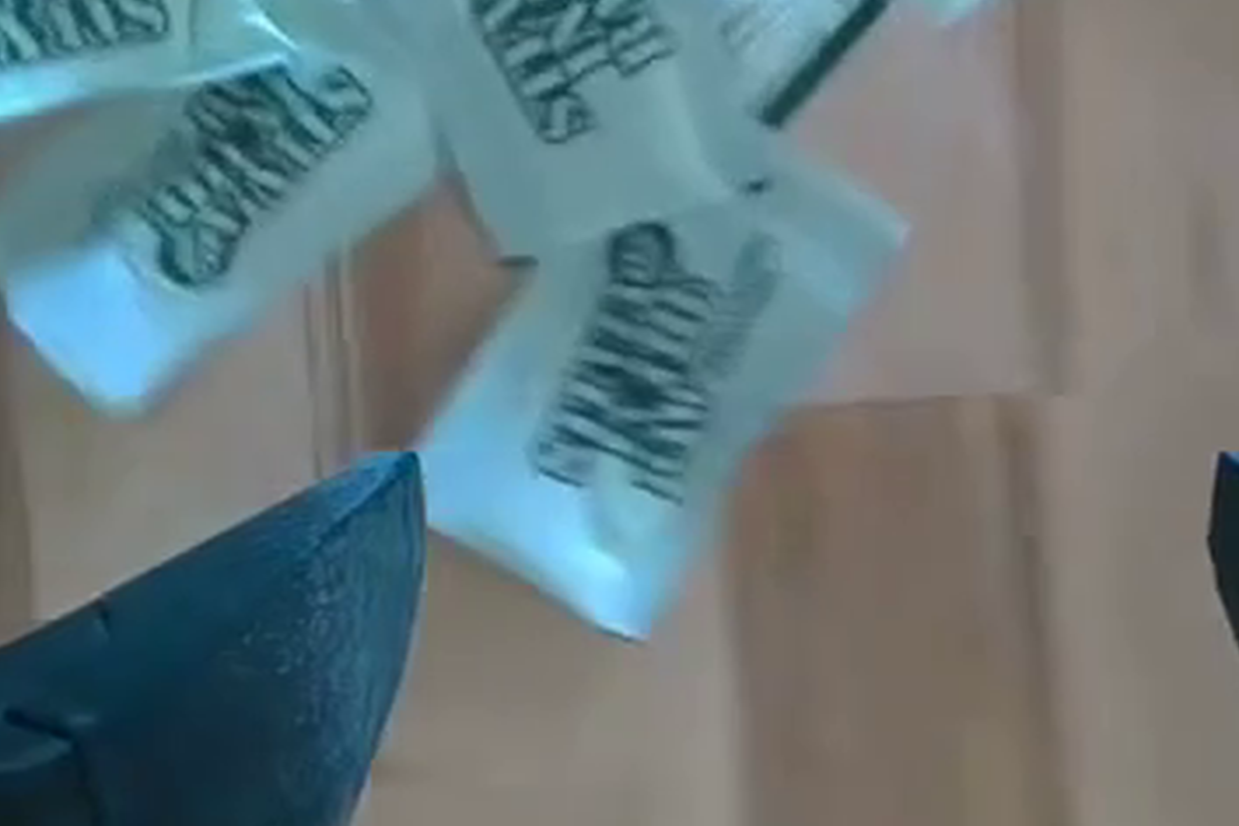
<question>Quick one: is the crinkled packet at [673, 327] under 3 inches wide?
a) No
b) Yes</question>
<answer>b)</answer>
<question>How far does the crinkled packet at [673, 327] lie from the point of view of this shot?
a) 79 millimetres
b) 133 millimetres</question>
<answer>b)</answer>
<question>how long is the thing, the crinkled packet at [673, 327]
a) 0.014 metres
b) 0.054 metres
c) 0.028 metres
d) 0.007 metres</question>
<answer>b)</answer>
